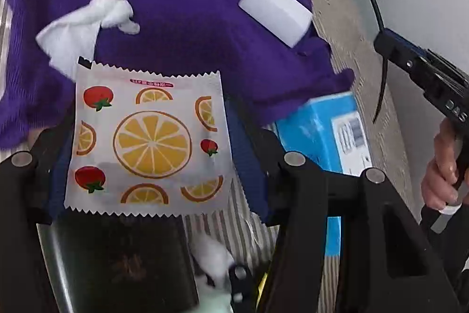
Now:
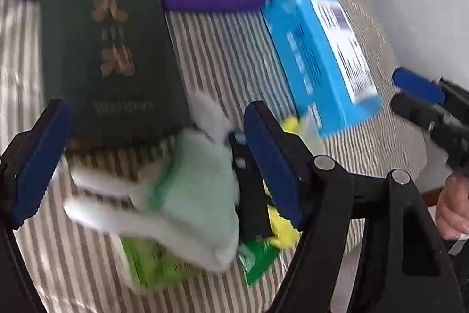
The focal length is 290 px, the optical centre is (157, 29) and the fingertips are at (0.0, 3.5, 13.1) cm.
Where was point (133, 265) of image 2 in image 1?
out of view
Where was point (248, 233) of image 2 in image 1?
out of view
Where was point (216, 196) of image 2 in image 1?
out of view
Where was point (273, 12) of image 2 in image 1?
[289, 129]
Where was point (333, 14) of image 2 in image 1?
[351, 133]
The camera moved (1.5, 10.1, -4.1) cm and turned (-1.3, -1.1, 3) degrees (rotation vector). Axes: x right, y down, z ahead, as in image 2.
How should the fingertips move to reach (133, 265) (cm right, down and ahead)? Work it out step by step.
In image 1: out of view, so can't triangulate
Depth by eye ≈ 12.7 cm
Right of the camera ≈ -1.4 cm
Down from the camera ≈ 13.8 cm
From the fingertips = (right, down, depth) − fingertips = (-1.4, 13.8, 12.7) − (0.0, 3.5, 13.1) = (-1.4, 10.3, -0.4) cm
Between the fingers? no
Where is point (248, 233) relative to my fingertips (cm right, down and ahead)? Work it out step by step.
In image 1: out of view, so can't triangulate
Depth by eye ≈ 14.6 cm
Right of the camera ≈ 5.9 cm
Down from the camera ≈ 13.2 cm
From the fingertips = (right, down, depth) − fingertips = (5.9, 13.2, 14.6) − (0.0, 3.5, 13.1) = (5.9, 9.7, 1.5) cm
Between the fingers? no
